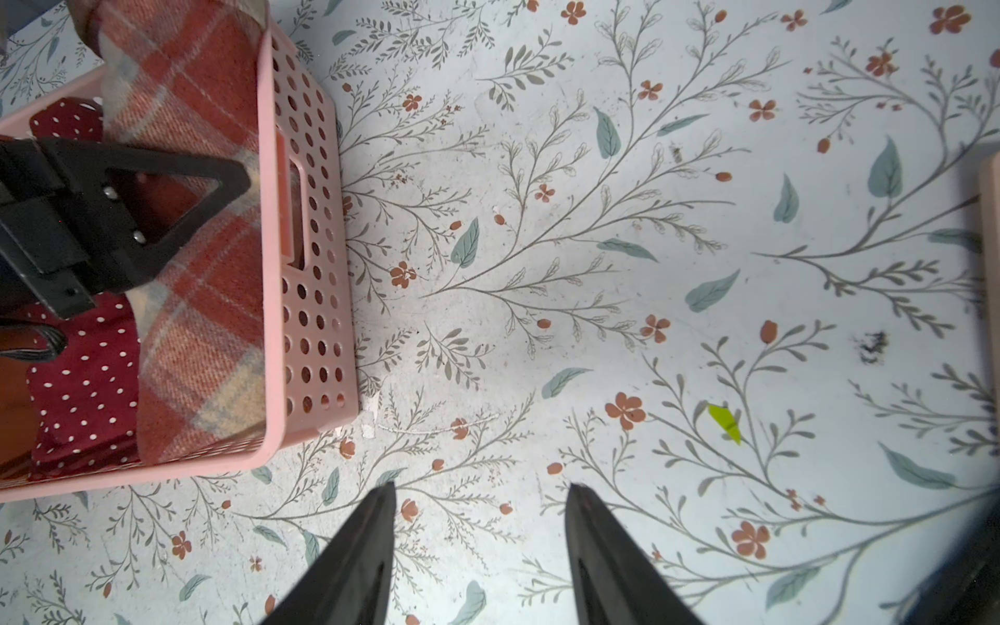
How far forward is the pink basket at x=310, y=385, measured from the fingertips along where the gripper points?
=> About 9 cm.
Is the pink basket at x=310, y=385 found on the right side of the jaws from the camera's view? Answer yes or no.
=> No.
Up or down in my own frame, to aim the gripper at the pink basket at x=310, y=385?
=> Down.
